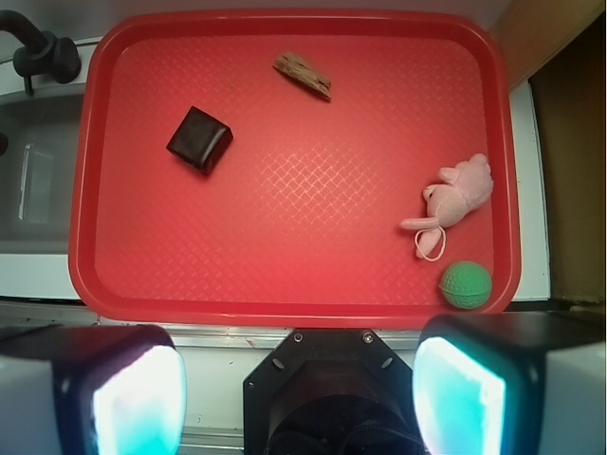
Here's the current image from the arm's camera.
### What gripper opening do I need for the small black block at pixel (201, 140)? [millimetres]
The breadth of the small black block at pixel (201, 140) is about 46 millimetres.

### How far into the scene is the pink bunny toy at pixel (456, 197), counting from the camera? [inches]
Measured from the camera, the pink bunny toy at pixel (456, 197) is 10.5 inches away.

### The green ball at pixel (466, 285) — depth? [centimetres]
The green ball at pixel (466, 285) lies at roughly 26.0 centimetres from the camera.

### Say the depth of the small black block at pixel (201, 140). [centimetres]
The small black block at pixel (201, 140) sits 27.7 centimetres from the camera.

